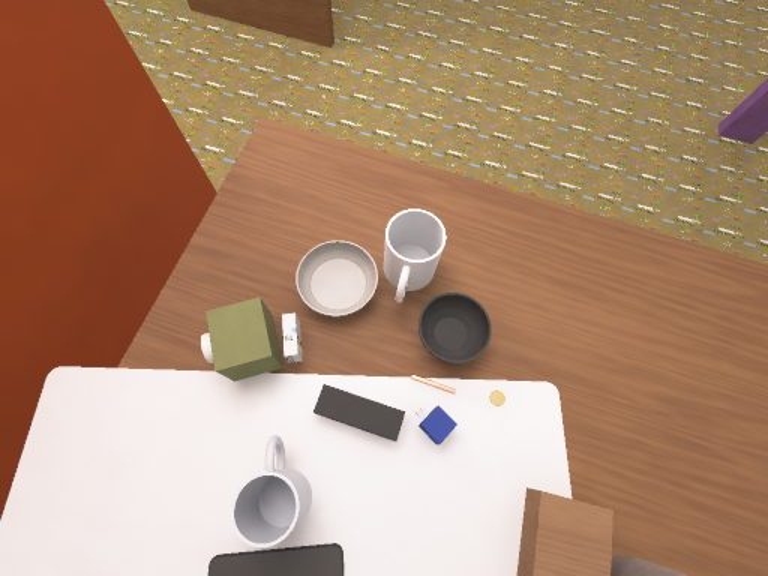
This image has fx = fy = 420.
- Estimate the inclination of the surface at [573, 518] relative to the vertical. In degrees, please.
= 90
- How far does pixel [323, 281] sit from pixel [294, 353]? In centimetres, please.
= 11.9
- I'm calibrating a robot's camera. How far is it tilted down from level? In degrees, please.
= 68
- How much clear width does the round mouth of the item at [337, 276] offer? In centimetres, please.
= 10.7
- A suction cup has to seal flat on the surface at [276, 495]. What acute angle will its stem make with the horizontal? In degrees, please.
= 90
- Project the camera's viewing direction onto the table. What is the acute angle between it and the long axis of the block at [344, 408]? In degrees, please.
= 76
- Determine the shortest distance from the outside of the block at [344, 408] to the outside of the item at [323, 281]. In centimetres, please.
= 8.8
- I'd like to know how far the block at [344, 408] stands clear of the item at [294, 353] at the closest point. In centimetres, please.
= 4.6
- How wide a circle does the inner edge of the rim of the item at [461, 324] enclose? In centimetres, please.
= 8.9
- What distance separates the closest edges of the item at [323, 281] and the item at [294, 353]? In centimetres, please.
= 2.0
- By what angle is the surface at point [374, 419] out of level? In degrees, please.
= 0
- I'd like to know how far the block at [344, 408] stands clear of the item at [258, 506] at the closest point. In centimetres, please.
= 4.7
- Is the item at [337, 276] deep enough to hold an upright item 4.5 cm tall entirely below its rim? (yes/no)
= No
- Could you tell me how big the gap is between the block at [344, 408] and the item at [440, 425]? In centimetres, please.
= 2.1
